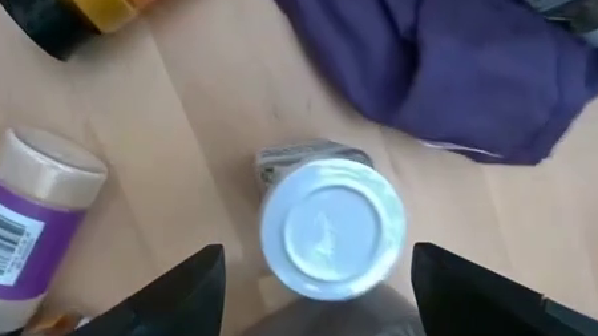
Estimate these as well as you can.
How should I move — left/right, up/down — so the gripper aims at the purple cloth at (438, 42) (centimeters)? Number only. Count right and down as positive.
(6.6, -4.9)

tcp to the purple cloth at (438, 42) along the approach axis, how far
Use centimeters. Number only.
12.3

How far must the jaws travel forward to reach the level of the purple-labelled jar at (1, 238) (centimeters)? Number only.
6.9

How far do the fingertips need to slide left or right to match up with the upright white-capped jar at (330, 229) (centimeters)? Number only. Count right as positive.
0.5

Which way is the purple-labelled jar at (1, 238), left or right of the gripper jaws?
left

Suppose you drive the end effector forward by 1 cm. Would you still come up short of the upright white-capped jar at (330, 229)?
yes

